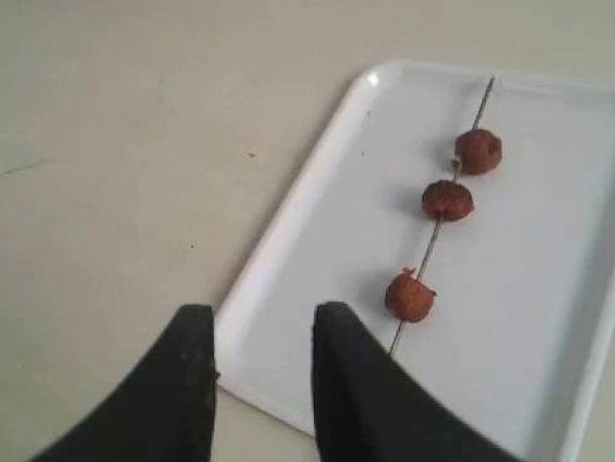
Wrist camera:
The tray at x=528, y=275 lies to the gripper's right.
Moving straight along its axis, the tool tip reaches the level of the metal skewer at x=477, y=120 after 287 mm.
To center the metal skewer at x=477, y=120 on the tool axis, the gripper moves 143 mm to the right and 34 mm down.
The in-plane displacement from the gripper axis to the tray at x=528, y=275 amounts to 145 mm to the right and 93 mm down.
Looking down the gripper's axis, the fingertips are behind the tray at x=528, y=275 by 192 mm.
